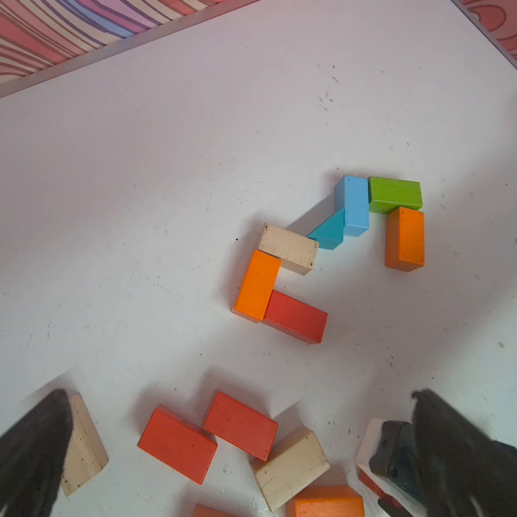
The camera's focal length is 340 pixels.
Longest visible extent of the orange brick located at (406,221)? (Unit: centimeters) 6.4 cm
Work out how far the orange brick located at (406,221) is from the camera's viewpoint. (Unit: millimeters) 374 mm
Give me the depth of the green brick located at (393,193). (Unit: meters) 0.384 m
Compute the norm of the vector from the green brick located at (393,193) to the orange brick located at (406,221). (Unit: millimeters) 32 mm
